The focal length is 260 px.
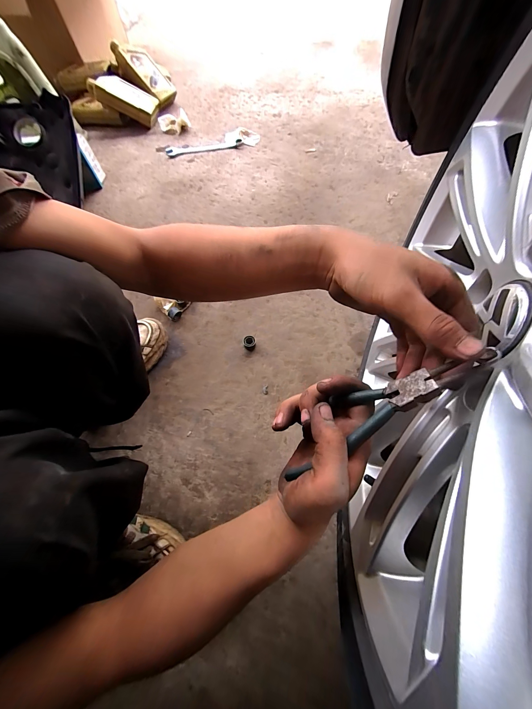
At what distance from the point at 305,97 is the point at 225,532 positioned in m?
1.426

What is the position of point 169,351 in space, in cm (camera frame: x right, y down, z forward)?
(-23.4, -0.7, 63.1)

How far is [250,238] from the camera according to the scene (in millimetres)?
240

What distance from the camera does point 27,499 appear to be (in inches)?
5.49

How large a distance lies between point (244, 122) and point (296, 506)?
50.75 inches

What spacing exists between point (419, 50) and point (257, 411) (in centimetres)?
58.0

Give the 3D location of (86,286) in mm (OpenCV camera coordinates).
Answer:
(-139, -52, 201)

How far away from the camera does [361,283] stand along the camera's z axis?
0.617ft

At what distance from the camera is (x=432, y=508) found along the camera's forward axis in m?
0.277

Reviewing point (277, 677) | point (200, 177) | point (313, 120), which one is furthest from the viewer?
point (313, 120)

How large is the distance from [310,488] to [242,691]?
48.6 centimetres

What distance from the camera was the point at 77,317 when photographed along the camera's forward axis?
0.622 feet

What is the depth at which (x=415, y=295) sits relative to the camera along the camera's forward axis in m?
0.171

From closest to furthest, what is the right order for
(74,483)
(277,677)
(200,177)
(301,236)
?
(74,483) → (301,236) → (277,677) → (200,177)

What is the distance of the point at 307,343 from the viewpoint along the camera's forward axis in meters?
0.630

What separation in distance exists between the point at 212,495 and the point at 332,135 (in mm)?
1199

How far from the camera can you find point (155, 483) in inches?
20.51

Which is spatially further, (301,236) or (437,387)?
(301,236)

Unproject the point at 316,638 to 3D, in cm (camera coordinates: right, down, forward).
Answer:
(8.1, 45.5, 41.8)

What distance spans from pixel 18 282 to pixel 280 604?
57.4cm

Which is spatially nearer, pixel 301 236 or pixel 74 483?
pixel 74 483

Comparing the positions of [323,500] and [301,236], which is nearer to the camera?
[323,500]

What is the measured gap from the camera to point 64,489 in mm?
161
